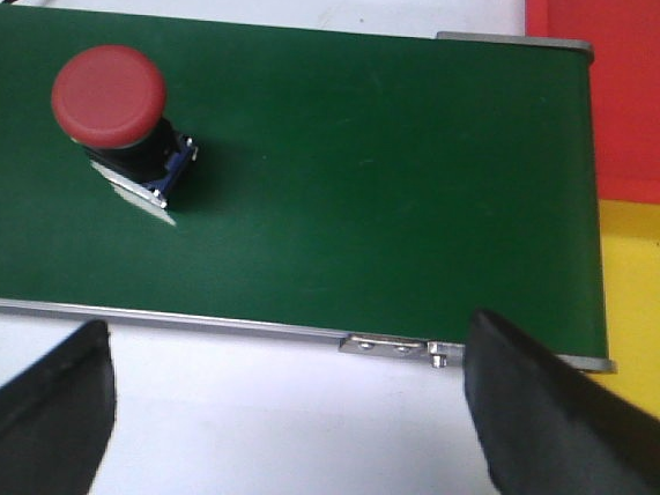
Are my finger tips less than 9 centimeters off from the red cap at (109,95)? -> no
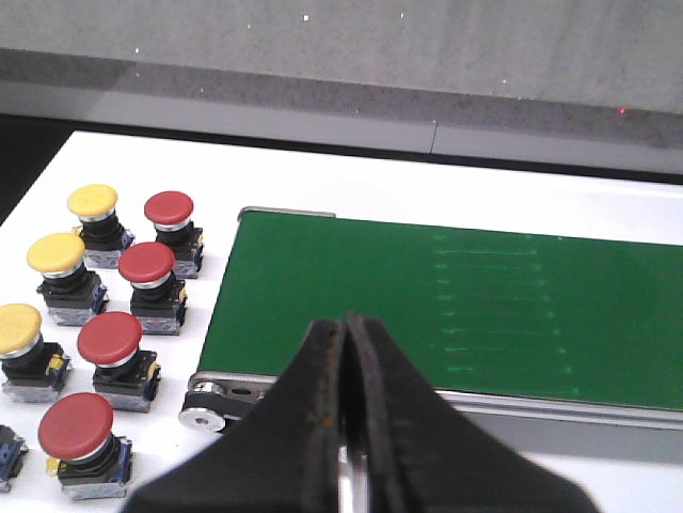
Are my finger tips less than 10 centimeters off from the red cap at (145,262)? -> no
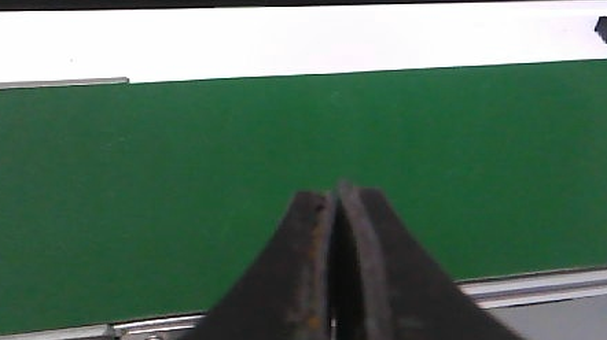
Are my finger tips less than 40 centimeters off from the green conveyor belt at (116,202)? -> yes
